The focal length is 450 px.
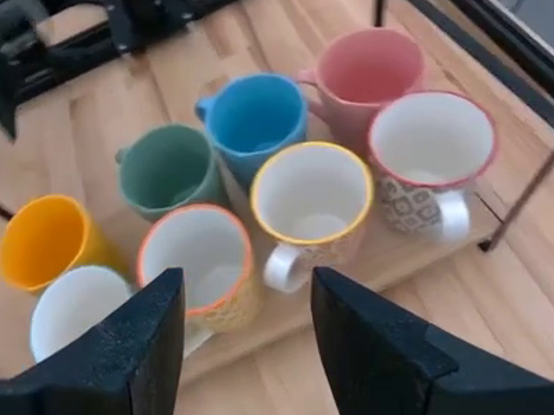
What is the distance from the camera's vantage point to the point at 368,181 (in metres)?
0.333

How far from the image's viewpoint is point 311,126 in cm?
49.6

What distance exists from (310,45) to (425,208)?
353 millimetres

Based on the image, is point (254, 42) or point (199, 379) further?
point (254, 42)

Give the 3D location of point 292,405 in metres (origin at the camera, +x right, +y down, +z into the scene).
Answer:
(0.013, 0.179, 0.408)

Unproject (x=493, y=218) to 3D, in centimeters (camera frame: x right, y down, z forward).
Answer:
(18.5, 1.0, 41.7)

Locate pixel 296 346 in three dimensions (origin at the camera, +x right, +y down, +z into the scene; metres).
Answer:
(0.017, 0.132, 0.433)

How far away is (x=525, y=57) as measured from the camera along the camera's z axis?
0.538m

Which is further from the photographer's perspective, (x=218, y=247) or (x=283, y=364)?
(x=283, y=364)

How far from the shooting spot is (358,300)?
88 mm

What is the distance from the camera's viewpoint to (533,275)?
43.4cm

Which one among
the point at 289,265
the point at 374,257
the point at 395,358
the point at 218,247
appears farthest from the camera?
the point at 374,257

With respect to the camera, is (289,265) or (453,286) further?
(453,286)

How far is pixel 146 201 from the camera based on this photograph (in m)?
0.407

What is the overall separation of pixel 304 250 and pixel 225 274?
108 millimetres

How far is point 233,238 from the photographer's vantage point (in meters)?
0.343

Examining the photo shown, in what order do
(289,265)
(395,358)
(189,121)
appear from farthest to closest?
(189,121)
(289,265)
(395,358)

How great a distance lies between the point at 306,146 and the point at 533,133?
28.4 cm

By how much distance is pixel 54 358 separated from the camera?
2.34 inches

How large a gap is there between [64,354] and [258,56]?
1.991ft

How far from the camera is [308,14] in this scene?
2.116 ft

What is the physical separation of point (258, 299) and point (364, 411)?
30.2cm

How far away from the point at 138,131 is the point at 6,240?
267 mm
